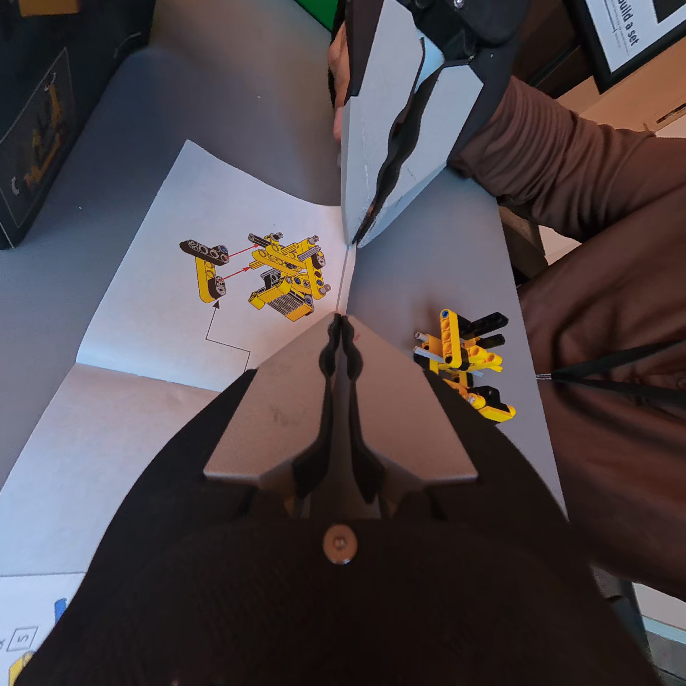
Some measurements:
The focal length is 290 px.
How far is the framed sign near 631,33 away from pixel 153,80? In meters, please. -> 0.841 meters
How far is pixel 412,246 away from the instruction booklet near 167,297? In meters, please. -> 0.189 meters
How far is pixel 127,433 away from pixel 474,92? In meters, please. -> 0.221 meters
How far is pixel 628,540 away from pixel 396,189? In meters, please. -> 0.368 meters
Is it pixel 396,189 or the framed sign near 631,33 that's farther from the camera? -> the framed sign near 631,33
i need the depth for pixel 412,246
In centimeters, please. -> 24.2 centimeters
